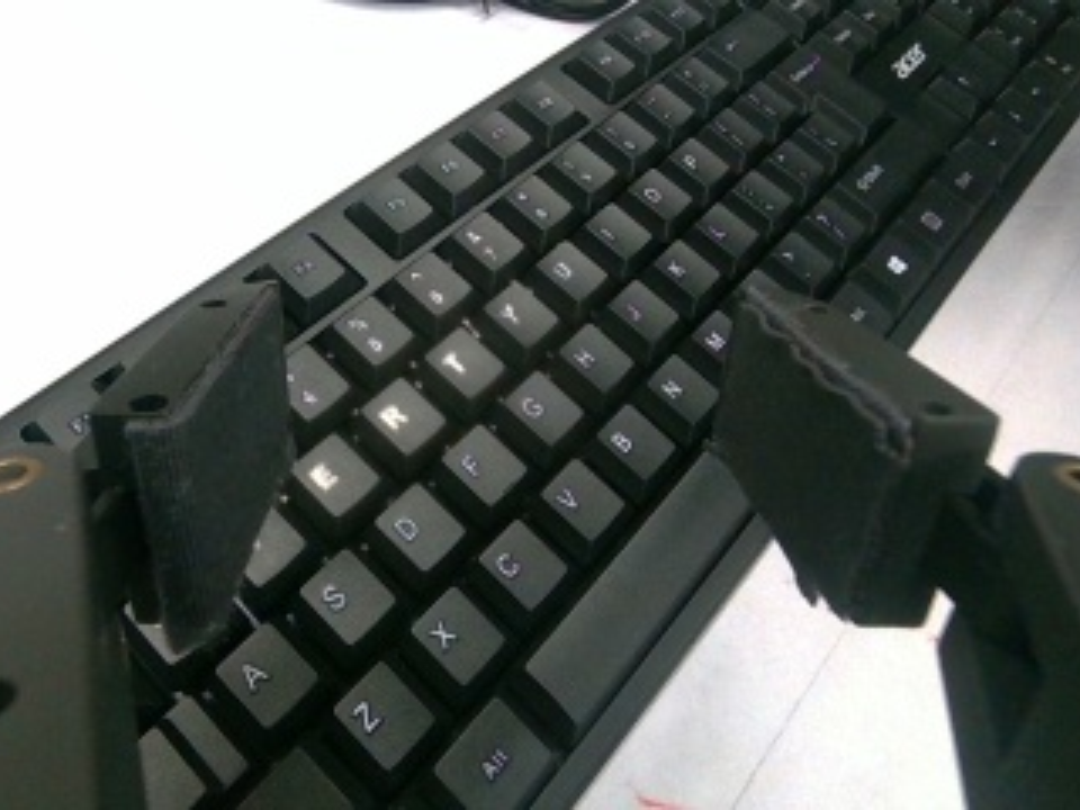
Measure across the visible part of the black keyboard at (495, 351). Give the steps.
Physical span: about 12.9 cm
Endpoints: (378, 173), (688, 644)
Span in pixels = sqrt((688 - 378)^2 + (644 - 173)^2) = 564 px
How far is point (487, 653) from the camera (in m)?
0.13
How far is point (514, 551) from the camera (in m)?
0.14
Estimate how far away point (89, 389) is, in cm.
14.4
